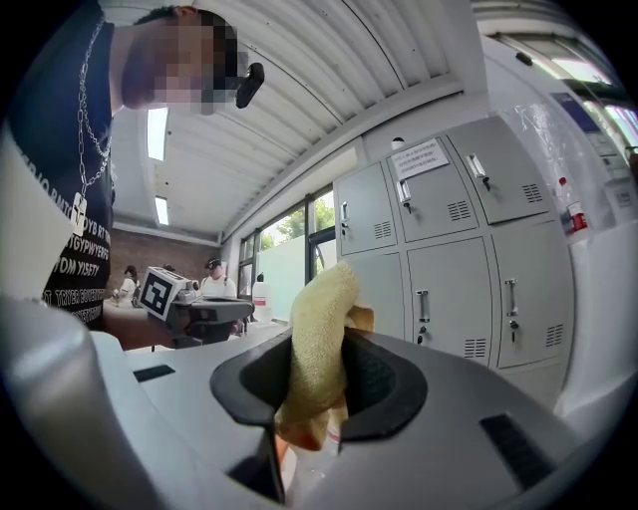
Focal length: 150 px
estimated depth of the locker door near (434, 199) (metres): 0.46
camera-to-paper notice distance (metres): 0.50
camera-to-spot at pixel (280, 251) distance (metres): 2.57
